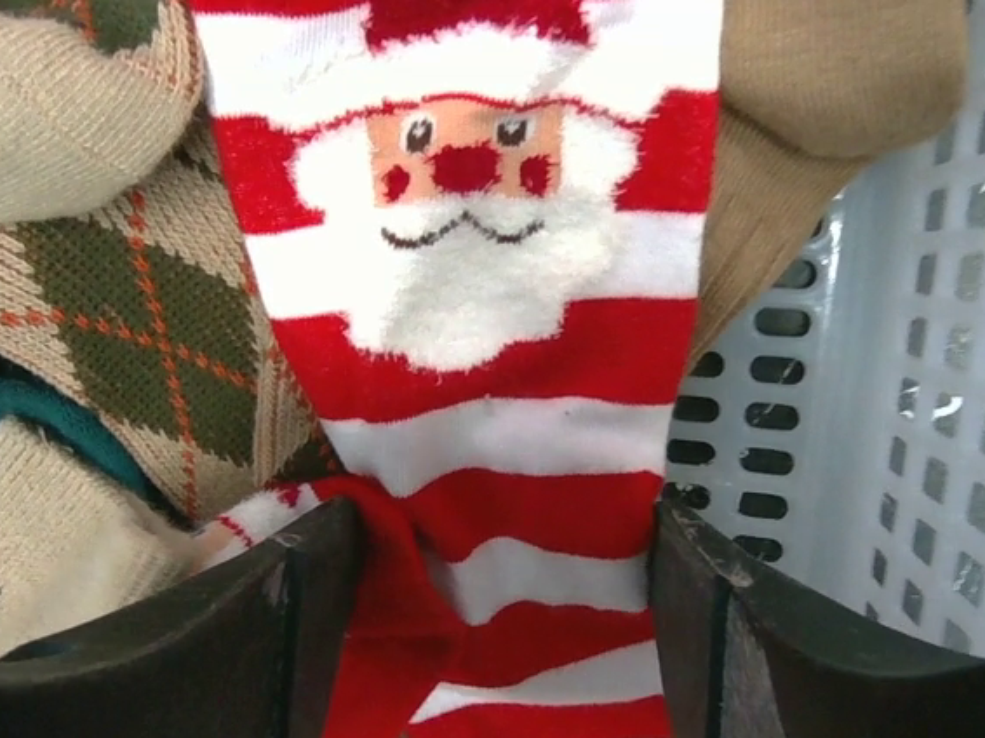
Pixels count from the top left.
[request] How far must the arm move sideways so the gripper is aligned with the red-and-white striped Santa sock, in centimetres? Tell me briefly.
[reply] That's 0.2 centimetres left.
[request] how far in front of the tool tip is the red-and-white striped Santa sock, along the approach
[centimetres] Tell me briefly.
[reply] Around 2.1 centimetres forward.
